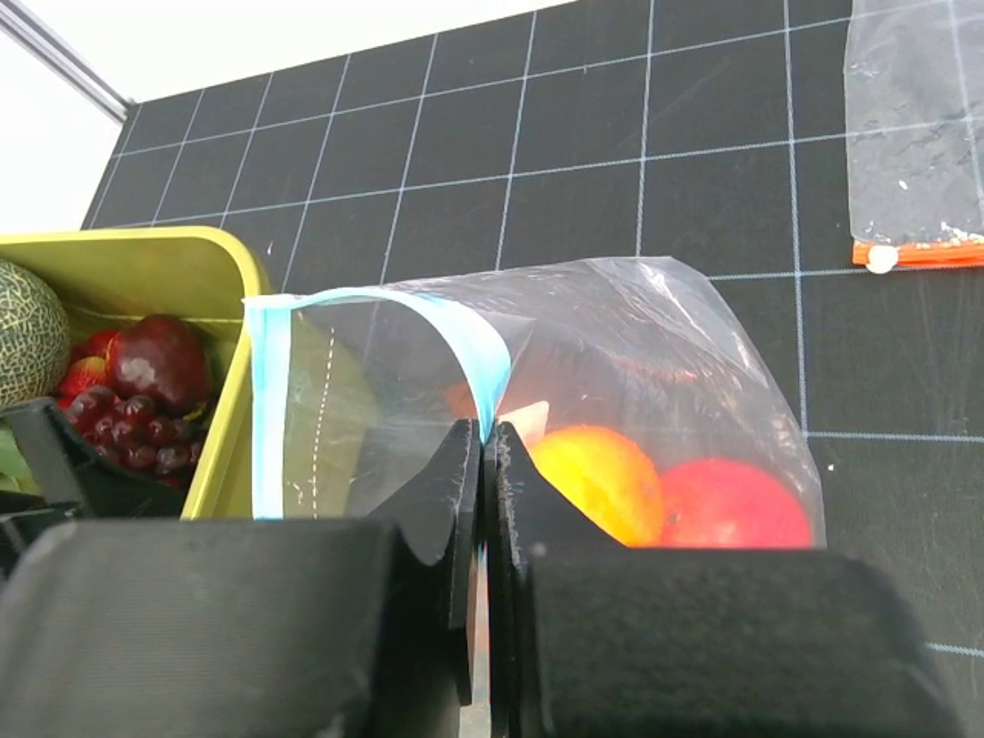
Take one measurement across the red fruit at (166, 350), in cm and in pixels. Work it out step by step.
Actual span: about 6.4 cm
Edge pixels: (149, 396), (179, 320)
Span in the image = sqrt((179 - 149)^2 + (396 - 320)^2) = 82 px
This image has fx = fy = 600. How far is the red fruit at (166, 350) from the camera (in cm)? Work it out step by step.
Depth = focal length * actual span / span in the image = 600 * 6.4 / 82 = 46.8 cm
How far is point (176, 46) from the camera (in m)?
0.69
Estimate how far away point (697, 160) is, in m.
0.45
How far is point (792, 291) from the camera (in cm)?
38.8
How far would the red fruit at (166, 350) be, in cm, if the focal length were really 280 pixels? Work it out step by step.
Depth = focal length * actual span / span in the image = 280 * 6.4 / 82 = 21.9 cm
